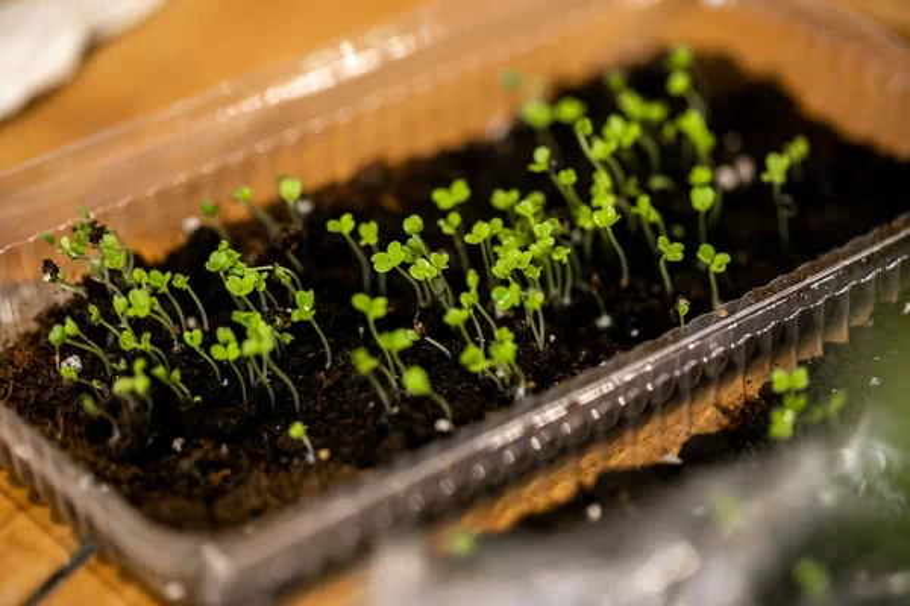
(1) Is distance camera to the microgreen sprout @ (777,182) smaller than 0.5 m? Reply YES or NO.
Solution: YES
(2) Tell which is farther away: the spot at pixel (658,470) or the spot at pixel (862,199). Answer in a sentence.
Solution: Checking the spot at pixel (658,470) against the spot at pixel (862,199), the farther from the camera turns out to be the spot at pixel (862,199).
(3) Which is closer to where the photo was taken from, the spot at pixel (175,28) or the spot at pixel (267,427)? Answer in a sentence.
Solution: Of the spot at pixel (175,28) and the spot at pixel (267,427), the shallower in depth is the spot at pixel (267,427).
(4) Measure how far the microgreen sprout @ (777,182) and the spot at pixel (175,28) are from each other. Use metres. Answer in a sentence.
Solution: distance from the microgreen sprout @ (777,182) to the spot at pixel (175,28) is roughly 0.200 m
